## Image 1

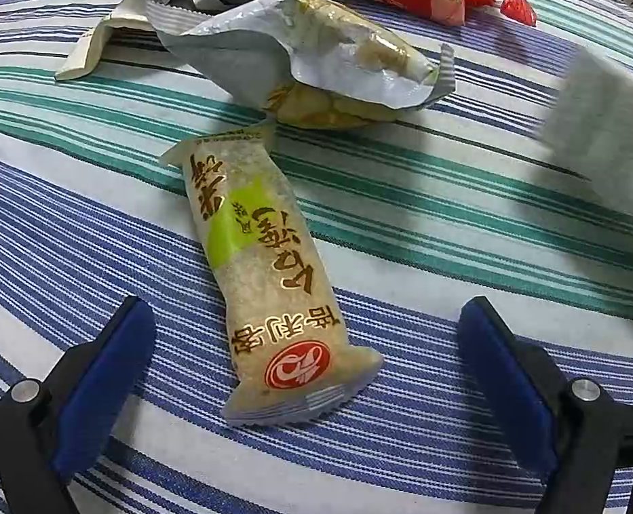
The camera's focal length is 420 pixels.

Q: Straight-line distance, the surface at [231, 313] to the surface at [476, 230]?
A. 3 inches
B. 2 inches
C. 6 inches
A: A. 3 inches
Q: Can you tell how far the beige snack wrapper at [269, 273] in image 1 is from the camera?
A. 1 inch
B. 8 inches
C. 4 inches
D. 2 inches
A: C. 4 inches
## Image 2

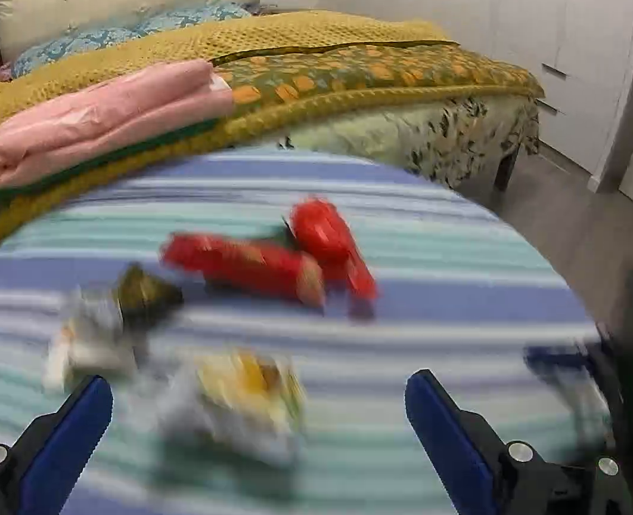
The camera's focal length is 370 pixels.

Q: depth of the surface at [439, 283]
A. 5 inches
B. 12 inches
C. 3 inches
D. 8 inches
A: B. 12 inches
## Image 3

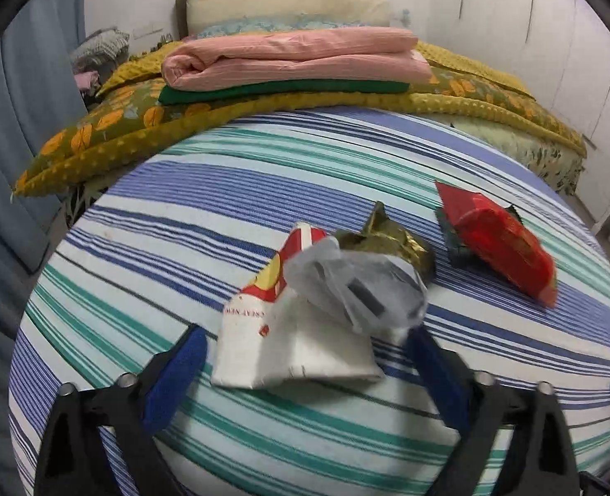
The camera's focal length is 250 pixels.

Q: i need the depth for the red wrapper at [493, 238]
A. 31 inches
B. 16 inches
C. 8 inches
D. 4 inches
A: D. 4 inches
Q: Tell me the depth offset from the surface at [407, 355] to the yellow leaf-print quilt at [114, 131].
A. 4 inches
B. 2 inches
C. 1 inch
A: A. 4 inches
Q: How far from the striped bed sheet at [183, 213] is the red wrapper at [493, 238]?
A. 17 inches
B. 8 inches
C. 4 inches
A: B. 8 inches
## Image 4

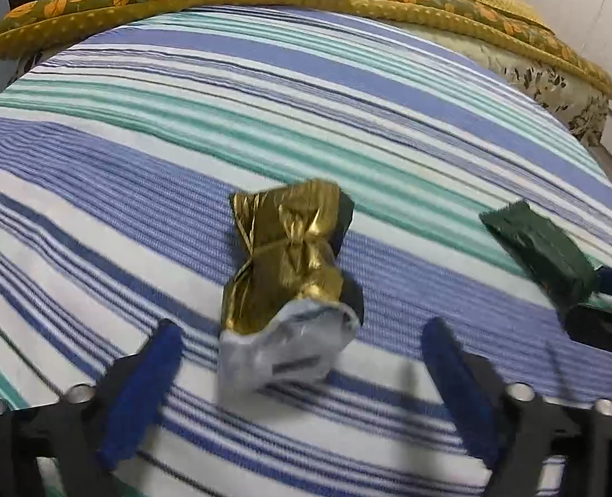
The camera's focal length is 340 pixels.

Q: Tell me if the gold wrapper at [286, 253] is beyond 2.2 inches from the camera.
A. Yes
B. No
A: A. Yes
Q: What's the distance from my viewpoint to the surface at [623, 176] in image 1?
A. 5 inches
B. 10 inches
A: A. 5 inches
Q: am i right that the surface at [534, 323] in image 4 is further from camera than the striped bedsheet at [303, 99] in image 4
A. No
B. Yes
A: A. No
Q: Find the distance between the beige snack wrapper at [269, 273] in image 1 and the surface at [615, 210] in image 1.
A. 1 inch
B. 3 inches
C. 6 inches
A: C. 6 inches
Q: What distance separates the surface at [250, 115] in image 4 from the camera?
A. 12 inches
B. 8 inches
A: B. 8 inches
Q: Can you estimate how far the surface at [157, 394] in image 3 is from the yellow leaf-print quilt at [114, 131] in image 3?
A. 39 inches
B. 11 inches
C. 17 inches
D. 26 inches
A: B. 11 inches
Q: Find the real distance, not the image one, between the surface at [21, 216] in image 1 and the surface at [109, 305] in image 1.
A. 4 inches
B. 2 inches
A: B. 2 inches
